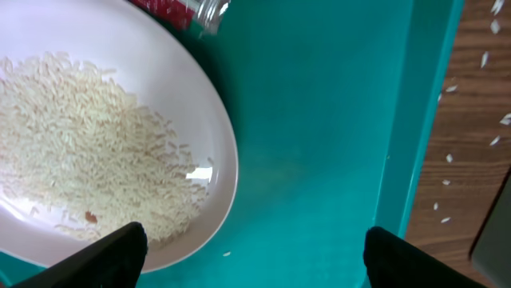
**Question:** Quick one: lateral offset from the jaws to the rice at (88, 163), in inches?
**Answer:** left by 3.9 inches

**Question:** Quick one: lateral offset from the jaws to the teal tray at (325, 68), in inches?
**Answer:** right by 1.6 inches

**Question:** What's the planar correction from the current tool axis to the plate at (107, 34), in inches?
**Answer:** left by 2.9 inches, then up by 2.6 inches

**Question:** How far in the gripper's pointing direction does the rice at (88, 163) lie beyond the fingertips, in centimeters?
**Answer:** 6.3 centimeters

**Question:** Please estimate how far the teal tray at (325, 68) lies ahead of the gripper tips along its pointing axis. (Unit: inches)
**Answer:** 3.1 inches

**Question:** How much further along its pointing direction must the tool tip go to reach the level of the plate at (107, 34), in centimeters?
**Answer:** 6.8 centimeters

